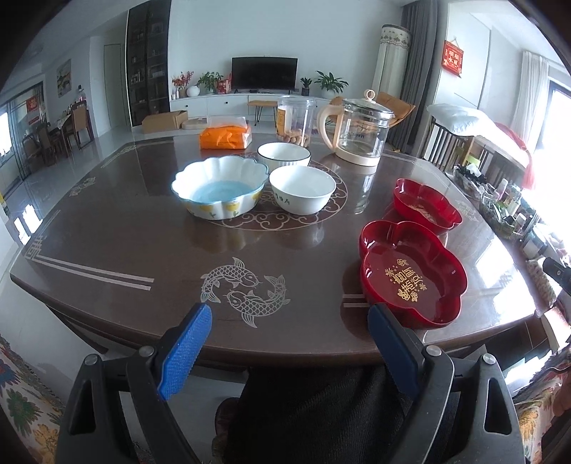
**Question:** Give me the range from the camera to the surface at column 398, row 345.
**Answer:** 74 millimeters.

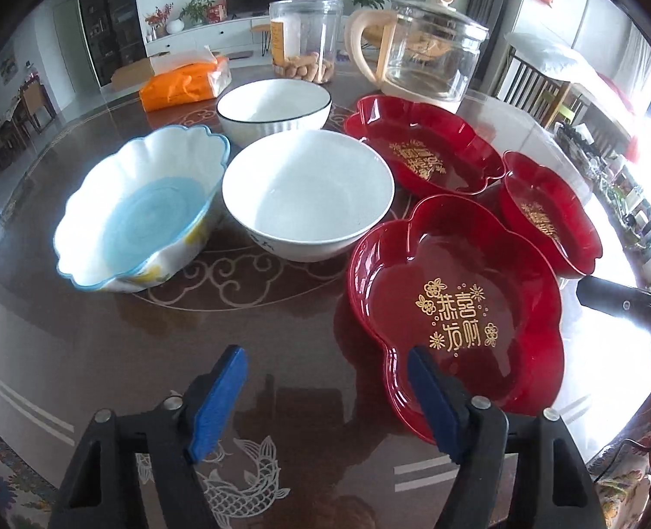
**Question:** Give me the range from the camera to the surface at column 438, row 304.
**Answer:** 180 millimeters.

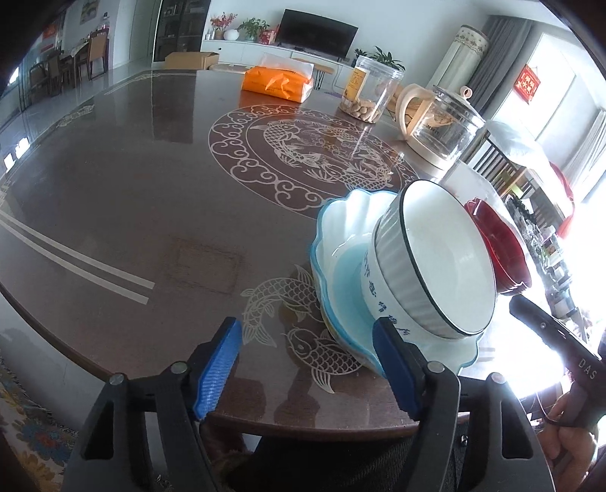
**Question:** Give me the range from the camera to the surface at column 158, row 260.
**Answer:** 162 millimeters.

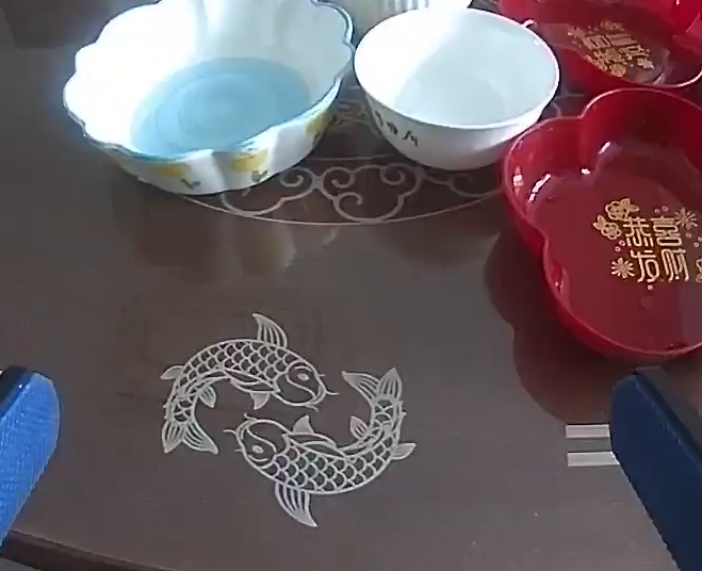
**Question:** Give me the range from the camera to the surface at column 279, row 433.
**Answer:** 281 millimeters.

